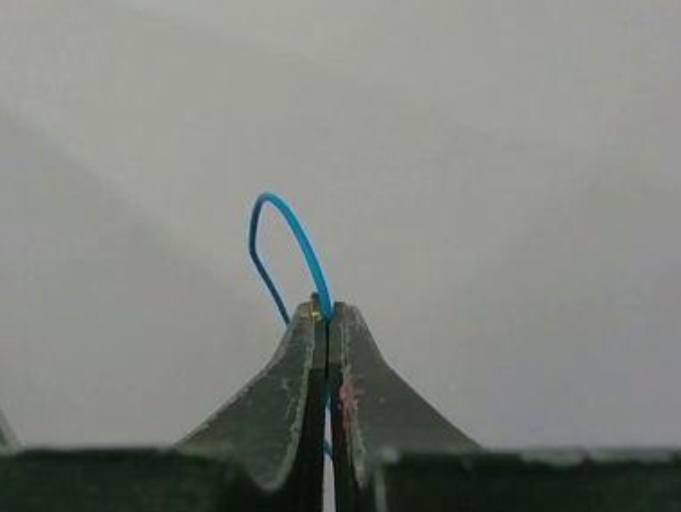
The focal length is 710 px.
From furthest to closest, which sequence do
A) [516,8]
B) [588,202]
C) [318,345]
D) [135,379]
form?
[135,379], [588,202], [516,8], [318,345]

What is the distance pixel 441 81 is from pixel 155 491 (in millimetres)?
458

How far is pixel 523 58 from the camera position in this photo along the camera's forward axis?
444mm

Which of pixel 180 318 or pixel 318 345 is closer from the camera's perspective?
pixel 318 345

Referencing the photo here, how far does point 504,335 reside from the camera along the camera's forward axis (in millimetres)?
536

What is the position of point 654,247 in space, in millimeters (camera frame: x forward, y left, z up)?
(471, -212, 6)

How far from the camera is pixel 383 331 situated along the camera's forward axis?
569 mm

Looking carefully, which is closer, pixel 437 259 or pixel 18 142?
pixel 437 259

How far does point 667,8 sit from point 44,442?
2.361ft

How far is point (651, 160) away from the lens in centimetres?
44.7

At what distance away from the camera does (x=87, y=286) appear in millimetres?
647

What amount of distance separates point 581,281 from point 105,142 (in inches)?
15.26

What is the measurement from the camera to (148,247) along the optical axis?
0.605m

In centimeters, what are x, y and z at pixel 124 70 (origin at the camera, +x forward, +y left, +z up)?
(53.8, 16.7, 14.4)

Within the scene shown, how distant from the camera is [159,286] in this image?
62.1 cm

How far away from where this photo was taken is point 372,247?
539 mm

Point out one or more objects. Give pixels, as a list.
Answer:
- thin blue wire (275, 202)

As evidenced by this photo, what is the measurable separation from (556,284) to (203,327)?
0.304m
